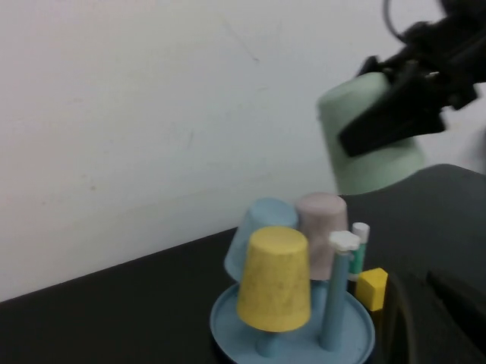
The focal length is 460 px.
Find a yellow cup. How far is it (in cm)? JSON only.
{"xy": [274, 296], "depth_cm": 46.5}
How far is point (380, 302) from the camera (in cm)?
63.4
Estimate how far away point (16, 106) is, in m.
0.540
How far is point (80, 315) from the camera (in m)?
0.577
